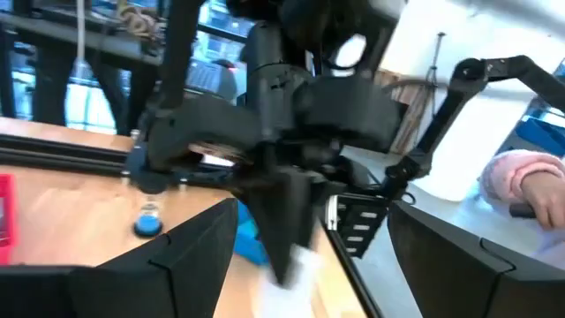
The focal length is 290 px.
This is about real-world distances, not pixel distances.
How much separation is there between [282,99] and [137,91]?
2.726ft

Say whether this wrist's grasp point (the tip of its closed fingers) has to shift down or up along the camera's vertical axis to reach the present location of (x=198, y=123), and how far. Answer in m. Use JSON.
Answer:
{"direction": "up", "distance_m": 0.037}

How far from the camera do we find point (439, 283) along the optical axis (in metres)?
0.07

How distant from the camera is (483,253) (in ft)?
0.21

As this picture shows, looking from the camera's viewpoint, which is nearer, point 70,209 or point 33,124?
point 70,209

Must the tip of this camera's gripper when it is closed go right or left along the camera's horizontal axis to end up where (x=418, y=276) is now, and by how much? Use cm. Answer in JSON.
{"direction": "right", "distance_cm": 3.0}

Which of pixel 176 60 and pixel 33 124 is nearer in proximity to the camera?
pixel 176 60

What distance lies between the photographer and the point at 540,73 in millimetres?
604

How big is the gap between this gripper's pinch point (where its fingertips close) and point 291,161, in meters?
0.08

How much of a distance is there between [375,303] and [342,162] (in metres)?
0.34

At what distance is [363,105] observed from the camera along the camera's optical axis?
171 mm

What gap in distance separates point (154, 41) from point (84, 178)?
64.2cm

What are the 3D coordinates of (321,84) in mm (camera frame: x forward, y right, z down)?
(188, 24, -51)

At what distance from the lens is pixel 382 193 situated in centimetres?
80.8

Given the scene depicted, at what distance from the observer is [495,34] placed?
2.69 m

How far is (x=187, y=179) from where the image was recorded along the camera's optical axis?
1.953 ft

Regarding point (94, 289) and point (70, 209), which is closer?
point (94, 289)

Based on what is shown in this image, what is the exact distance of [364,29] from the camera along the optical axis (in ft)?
0.62

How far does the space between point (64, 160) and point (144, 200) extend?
232 millimetres

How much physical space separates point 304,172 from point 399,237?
0.10 metres

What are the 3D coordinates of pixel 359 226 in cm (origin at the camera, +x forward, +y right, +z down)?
(78.7, 20.6, 17.8)

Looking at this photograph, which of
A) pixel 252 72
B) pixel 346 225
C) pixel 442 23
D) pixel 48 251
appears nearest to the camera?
pixel 252 72

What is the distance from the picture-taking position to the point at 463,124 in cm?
253.3

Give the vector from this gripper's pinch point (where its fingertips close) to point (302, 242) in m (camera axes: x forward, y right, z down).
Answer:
(0.079, 0.001, 0.034)

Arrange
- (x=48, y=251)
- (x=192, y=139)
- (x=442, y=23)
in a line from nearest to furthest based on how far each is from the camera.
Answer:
(x=192, y=139) → (x=48, y=251) → (x=442, y=23)

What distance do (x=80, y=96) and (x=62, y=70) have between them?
0.282 ft

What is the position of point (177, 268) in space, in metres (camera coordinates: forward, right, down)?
(0.061, -0.023, 0.023)
